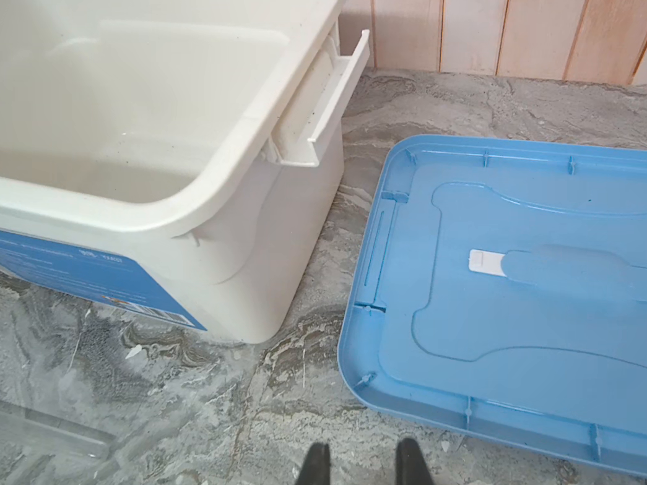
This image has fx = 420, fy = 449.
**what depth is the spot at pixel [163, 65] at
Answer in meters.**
Roughly 0.403 m from the viewpoint.

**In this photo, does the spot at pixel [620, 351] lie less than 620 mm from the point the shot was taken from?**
Yep.

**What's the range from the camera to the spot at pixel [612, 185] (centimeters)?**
Close to 33.7 cm.

